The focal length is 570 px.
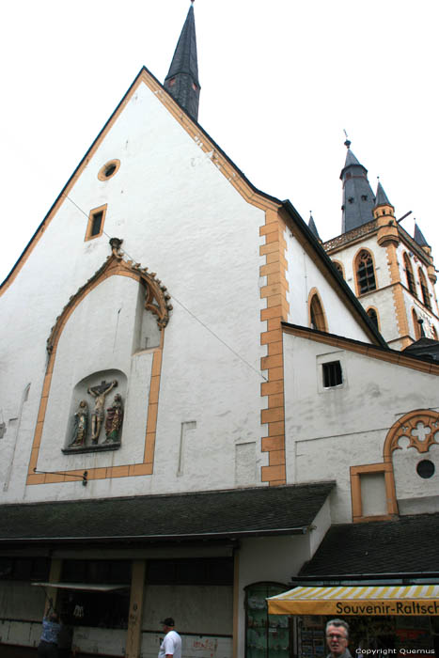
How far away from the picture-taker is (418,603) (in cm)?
652

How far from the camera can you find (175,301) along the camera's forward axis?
1443 centimetres

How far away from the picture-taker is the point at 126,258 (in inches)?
639

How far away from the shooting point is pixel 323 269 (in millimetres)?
16484

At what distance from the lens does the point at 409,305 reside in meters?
39.7

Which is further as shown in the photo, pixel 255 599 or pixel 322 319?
pixel 322 319

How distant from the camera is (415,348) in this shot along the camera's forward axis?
2159 centimetres

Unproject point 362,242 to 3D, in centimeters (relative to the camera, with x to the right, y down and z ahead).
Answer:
(1099, -669, 4388)

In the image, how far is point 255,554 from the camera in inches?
388

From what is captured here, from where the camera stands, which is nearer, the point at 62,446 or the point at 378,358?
the point at 378,358

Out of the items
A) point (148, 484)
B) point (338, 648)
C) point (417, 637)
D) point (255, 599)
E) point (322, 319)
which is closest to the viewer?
point (338, 648)

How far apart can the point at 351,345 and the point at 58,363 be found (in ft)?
27.8

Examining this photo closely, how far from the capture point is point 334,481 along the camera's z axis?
10.3m

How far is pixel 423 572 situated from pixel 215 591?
4.23 metres

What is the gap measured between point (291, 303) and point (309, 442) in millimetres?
3727

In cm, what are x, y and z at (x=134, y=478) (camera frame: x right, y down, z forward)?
(-188, 334, 1269)

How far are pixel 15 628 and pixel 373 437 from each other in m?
8.57

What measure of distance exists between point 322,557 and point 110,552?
4.59m

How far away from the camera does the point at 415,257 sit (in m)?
44.8

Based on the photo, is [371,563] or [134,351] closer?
[371,563]

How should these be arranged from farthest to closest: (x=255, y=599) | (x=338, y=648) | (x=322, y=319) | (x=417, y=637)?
(x=322, y=319), (x=255, y=599), (x=417, y=637), (x=338, y=648)

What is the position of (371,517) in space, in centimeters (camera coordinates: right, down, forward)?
(262, 324, 981)

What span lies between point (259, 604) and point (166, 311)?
729 cm
